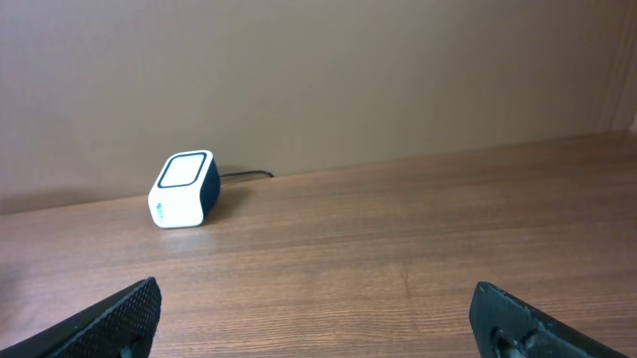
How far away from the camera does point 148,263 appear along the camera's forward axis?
446 mm

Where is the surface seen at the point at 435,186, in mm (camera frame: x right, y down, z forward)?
(192, 14, 518)

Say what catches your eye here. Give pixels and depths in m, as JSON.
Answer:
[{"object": "scanner", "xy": [183, 188], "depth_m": 0.508}]

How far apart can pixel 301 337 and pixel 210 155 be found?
1.193 feet

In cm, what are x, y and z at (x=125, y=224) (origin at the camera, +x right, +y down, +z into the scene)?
(-33.2, 8.2, 56.2)

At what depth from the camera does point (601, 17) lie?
0.51 m

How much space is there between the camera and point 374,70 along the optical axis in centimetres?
55.6

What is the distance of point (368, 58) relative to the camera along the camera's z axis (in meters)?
0.55

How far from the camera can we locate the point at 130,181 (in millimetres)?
662

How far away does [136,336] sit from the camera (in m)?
0.08

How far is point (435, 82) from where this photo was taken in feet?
1.85

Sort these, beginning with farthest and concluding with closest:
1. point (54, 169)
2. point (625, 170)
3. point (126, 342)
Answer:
point (54, 169) > point (625, 170) > point (126, 342)

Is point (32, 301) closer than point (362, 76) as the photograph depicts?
Yes

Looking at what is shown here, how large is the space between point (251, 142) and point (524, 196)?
460 millimetres

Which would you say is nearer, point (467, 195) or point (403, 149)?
point (467, 195)

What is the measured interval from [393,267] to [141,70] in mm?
527

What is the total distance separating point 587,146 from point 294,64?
0.54 m

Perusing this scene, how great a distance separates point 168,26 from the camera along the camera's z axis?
530 millimetres
